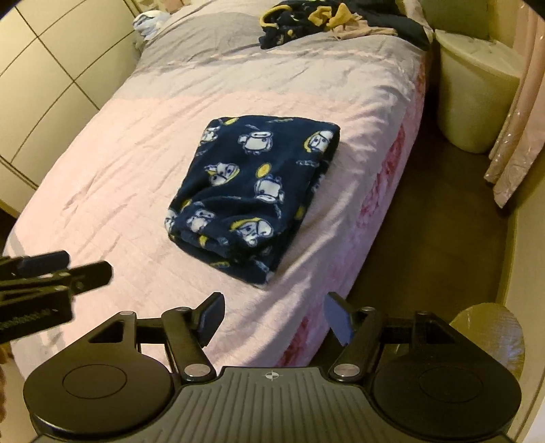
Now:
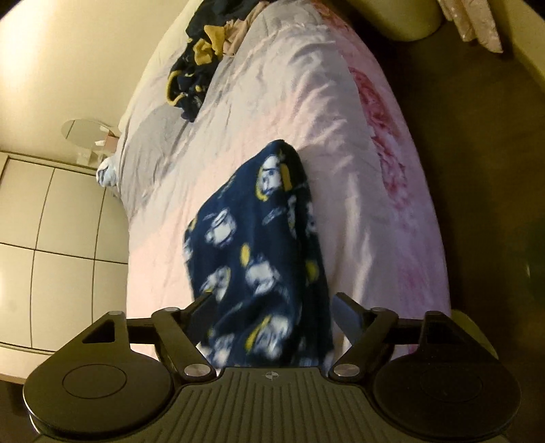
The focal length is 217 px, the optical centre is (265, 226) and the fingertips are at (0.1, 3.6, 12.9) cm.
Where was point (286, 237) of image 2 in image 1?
[305, 181]
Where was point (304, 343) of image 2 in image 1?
[269, 250]
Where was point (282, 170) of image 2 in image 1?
[328, 143]
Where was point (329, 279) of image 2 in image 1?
[302, 226]
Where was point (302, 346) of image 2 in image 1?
[266, 254]
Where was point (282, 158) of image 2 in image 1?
[332, 136]
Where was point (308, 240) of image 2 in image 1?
[309, 193]
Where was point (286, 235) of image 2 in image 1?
[305, 180]
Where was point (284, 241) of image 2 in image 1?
[302, 182]
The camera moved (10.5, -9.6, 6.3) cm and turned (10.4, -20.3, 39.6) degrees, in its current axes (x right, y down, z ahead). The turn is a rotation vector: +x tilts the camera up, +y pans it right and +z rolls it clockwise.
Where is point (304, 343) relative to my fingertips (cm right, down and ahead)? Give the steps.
In image 1: (269, 250)
Lens distortion: too large to triangulate
Estimated depth ≈ 23.7 cm
Right of the camera ≈ 4.8 cm
Down from the camera ≈ 14.4 cm
Offset = (right, down, depth) - fingertips = (4.8, 14.4, 23.7) - (0.1, 3.6, 12.9) = (4.7, 10.8, 10.8) cm
Between the fingers? no
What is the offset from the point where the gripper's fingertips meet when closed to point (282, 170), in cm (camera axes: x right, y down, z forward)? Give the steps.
In image 1: (328, 143)
Lens distortion: small
Corrected for the turn = (328, 143) rotated by (-10.4, 20.3, -39.6) degrees = (346, 128)
Shift in x = 346 - 282 = 64 px
Pixels from centre = 346 - 265 = 81 px
Depth = (focal length * move right - pixels from centre * move ahead) / shift = (217 * 10.5 - 81 * 6.3) / 64 = (2278.5 - 510.3) / 64 = 1768.2 / 64 = 27.6 cm
Right of the camera ≈ 2.3 cm
Down from the camera ≈ -7.4 cm
Offset = (right, down, depth) - fingertips = (2.3, -7.4, 27.6) - (0.1, 3.6, 12.9) = (2.2, -11.0, 14.7) cm
Between the fingers? no
